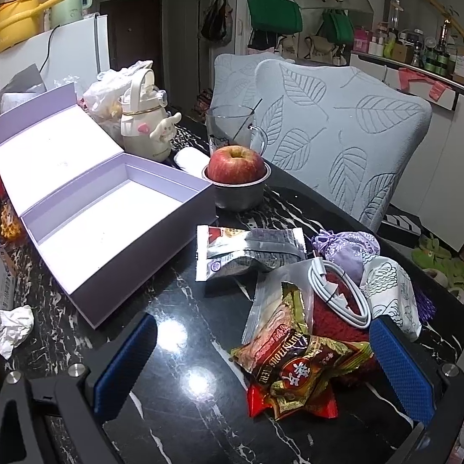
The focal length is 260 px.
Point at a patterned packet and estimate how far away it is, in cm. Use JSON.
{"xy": [225, 252], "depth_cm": 26.9}
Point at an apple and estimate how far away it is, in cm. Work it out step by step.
Pixel: (235, 164)
Opposite edges: (208, 164), (264, 164)
Size in the image = 264 - 208 = 56 px
True size ≈ 7.6 cm
Distance from the camera = focal length × true size / size in the image = 260 × 7.6 / 56 = 35.3 cm
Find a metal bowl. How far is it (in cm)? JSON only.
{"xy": [244, 197], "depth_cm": 34.4}
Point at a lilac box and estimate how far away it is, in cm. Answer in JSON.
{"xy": [104, 216], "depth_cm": 35.2}
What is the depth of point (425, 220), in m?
1.435
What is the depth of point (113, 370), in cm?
6.7
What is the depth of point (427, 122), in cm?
34.8
